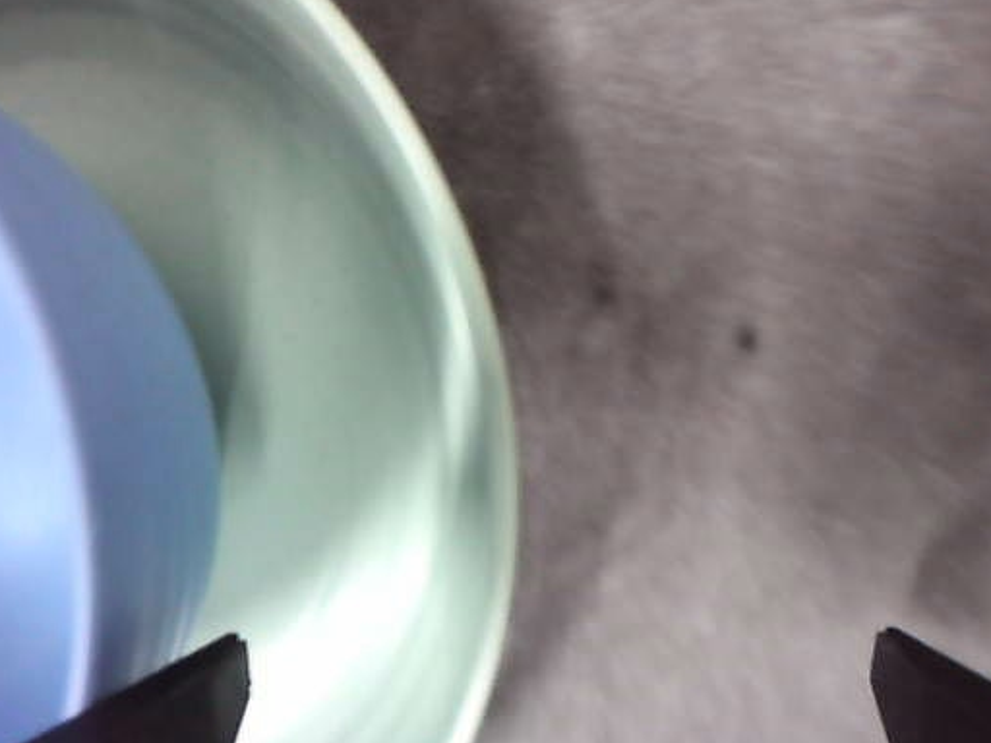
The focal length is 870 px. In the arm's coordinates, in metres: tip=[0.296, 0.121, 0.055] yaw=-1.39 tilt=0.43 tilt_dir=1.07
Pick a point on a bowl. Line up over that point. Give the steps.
Bowl: pixel (26, 473)
Going straight down, the gripper lands at: (619, 607)
Offset right in the image ≈ -0.066 m
Offset up in the image ≈ 0.026 m
Image right, in the arm's axes = (cos(yaw), sin(yaw)) = (cos(-1.39), sin(-1.39)) = (0.180, -0.984)
Image up, in the arm's axes = (-sin(yaw), cos(yaw)) = (0.984, 0.180)
Move = offset right × image right + offset up × image up = -0.066 × (0.180, -0.984) + 0.026 × (0.984, 0.180) = (0.014, 0.070) m
Goal = tip + move = (0.296, 0.121) + (0.014, 0.070) = (0.310, 0.191) m
Length of the move = √(0.014² + 0.070²) = 0.071 m
Lined up before moving (within 0.02 m)? 0.071 ≥ 0.02, so no
